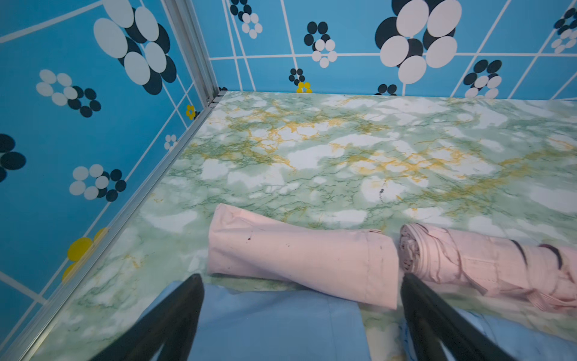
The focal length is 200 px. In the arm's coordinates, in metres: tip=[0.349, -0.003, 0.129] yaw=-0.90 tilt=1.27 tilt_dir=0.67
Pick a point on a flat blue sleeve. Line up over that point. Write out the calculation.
Flat blue sleeve: pixel (265, 325)
Spot straight below the gripper: (300, 327)
Error right in the picture ≈ -0.027 m
Error up in the picture ≈ 0.001 m
Picture right, in the arm's axes = (cos(yaw), sin(yaw)) = (cos(-0.90), sin(-0.90)) = (0.622, -0.783)
Picture up, in the arm's axes = (-sin(yaw), cos(yaw)) = (0.783, 0.622)
Move = error right × picture right + error up × picture up = -0.027 × (0.622, -0.783) + 0.001 × (0.783, 0.622) = (-0.016, 0.022) m
Target = tip + move = (0.349, -0.003) + (-0.016, 0.022) = (0.333, 0.019) m
Distance to move = √((-0.016)² + 0.022²) = 0.027 m
Lined up to begin with (within 0.02 m)? 0.027 ≥ 0.02, so no
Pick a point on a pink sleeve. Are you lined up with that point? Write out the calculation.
Pink sleeve: pixel (297, 256)
Spot straight below the gripper: (300, 327)
Error right in the picture ≈ -0.002 m
Error up in the picture ≈ 0.046 m
Picture right, in the arm's axes = (cos(yaw), sin(yaw)) = (cos(-0.90), sin(-0.90)) = (0.622, -0.783)
Picture up, in the arm's axes = (-sin(yaw), cos(yaw)) = (0.783, 0.622)
Move = error right × picture right + error up × picture up = -0.002 × (0.622, -0.783) + 0.046 × (0.783, 0.622) = (0.035, 0.030) m
Target = tip + move = (0.349, -0.003) + (0.035, 0.030) = (0.384, 0.027) m
Distance to move = √(0.035² + 0.030²) = 0.046 m
Lined up (within 0.02 m)? 0.046 ≥ 0.02, so no
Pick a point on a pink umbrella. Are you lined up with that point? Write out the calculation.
Pink umbrella: pixel (487, 265)
Spot straight below the gripper: (300, 327)
Error right in the picture ≈ 0.161 m
Error up in the picture ≈ 0.037 m
Picture right, in the arm's axes = (cos(yaw), sin(yaw)) = (cos(-0.90), sin(-0.90)) = (0.622, -0.783)
Picture up, in the arm's axes = (-sin(yaw), cos(yaw)) = (0.783, 0.622)
Move = error right × picture right + error up × picture up = 0.161 × (0.622, -0.783) + 0.037 × (0.783, 0.622) = (0.129, -0.103) m
Target = tip + move = (0.349, -0.003) + (0.129, -0.103) = (0.478, -0.106) m
Distance to move = √(0.129² + (-0.103)²) = 0.165 m
Lined up (within 0.02 m)? 0.165 ≥ 0.02, so no
